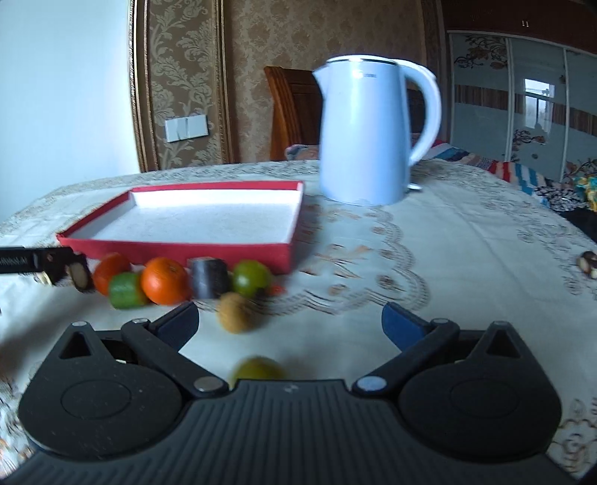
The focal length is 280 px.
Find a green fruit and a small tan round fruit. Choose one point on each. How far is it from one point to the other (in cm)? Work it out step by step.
Green fruit: at (125, 293), depth ≈ 20.7 cm
Small tan round fruit: at (235, 312), depth ≈ 19.2 cm
Gap in the image plane ≈ 10.3 cm
Depth gap = 20.7 − 19.2 = 1.5 cm
Total distance = √(gap in the image plane² + depth gap²) = √(10.3² + 1.5²) = 10.4 cm
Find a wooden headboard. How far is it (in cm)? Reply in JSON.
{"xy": [295, 90], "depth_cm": 124.6}
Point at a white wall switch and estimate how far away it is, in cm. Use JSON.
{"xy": [197, 123], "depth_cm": 104.0}
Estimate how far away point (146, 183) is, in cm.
61.4
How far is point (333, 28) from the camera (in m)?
1.358
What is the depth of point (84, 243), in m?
0.279
